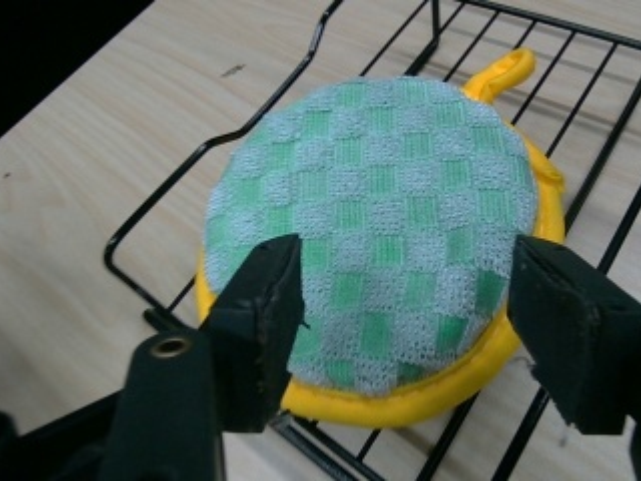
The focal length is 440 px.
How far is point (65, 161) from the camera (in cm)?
26.1
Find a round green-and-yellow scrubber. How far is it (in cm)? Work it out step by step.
Position in the image: (387, 169)
Edge pixels: (351, 81), (412, 421)
Size in the image = √((412 - 351)² + (421 - 81)²) = 345 px
Physical size ≈ 11.2 cm
Distance = focal length · physical size / size in the image = 440 · 11.2 / 345 = 14.3 cm
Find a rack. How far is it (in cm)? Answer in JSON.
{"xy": [493, 25], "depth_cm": 24.0}
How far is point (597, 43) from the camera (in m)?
0.222
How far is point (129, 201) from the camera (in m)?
0.238
